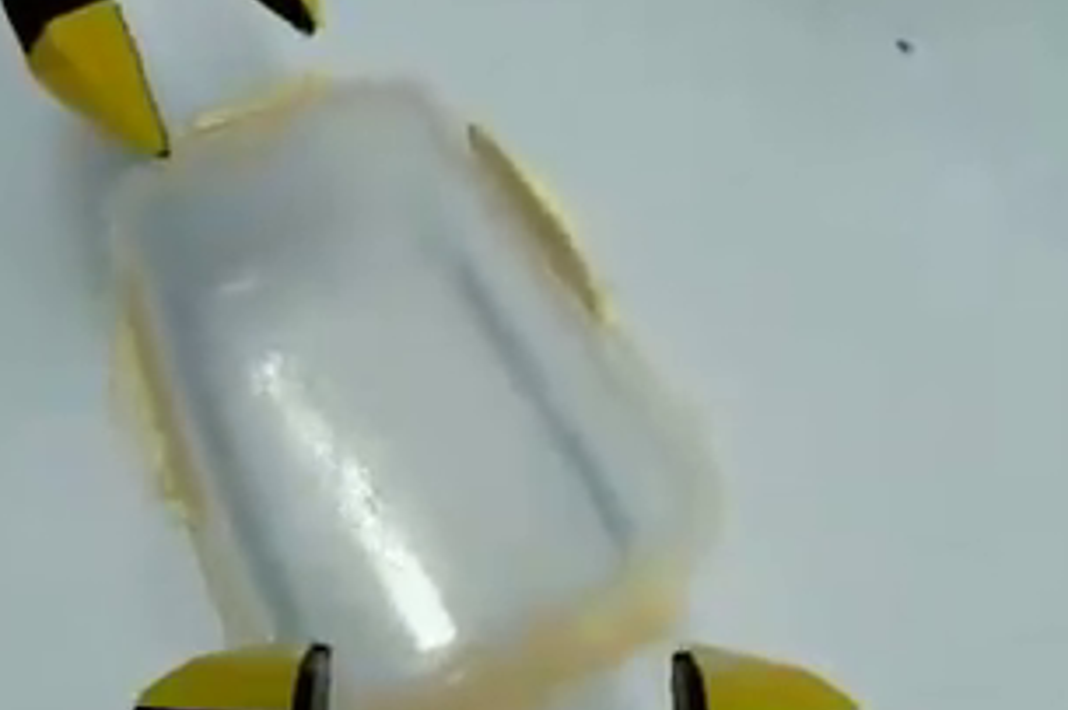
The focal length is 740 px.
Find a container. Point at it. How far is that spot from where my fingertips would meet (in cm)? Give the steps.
Where the fingertips would meet: pixel (550, 627), depth ~ 12.8 cm
Container: pixel (432, 473), depth ~ 22.7 cm
Forward = object depth - fingertip depth = 22.7 - 12.8 = 9.9 cm
Right of the fingertips ~ -2.9 cm
Down from the fingertips ~ -0.9 cm
Distance = sqrt(forward**2 + right**2 + down**2) = sqrt(9.9**2 + (-2.9)**2 + (-0.9)**2) = 10.4 cm
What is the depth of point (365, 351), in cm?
25.0
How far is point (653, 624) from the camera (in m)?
0.20
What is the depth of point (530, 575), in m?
0.21
